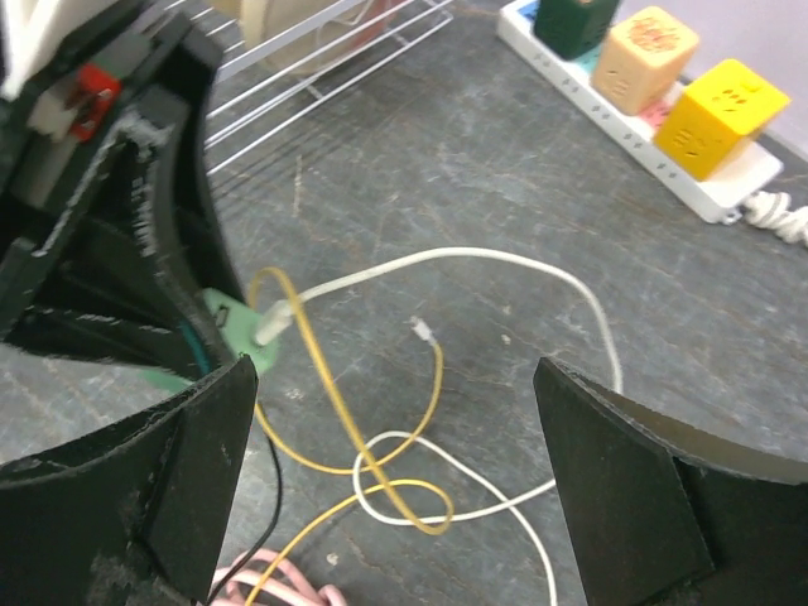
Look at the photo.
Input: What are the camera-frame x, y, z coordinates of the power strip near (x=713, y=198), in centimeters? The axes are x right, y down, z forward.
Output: (26.5, -8.9, 41.5)
